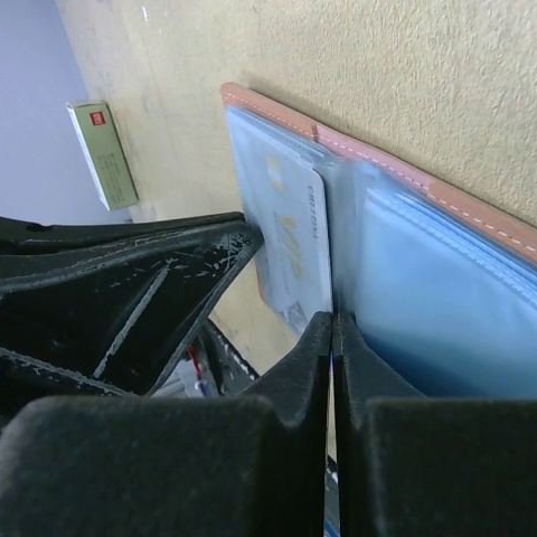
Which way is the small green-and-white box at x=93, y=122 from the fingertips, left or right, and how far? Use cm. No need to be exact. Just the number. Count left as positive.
25
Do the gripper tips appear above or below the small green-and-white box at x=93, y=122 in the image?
below
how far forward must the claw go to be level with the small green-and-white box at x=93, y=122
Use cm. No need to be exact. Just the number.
32
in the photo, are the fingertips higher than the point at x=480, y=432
yes
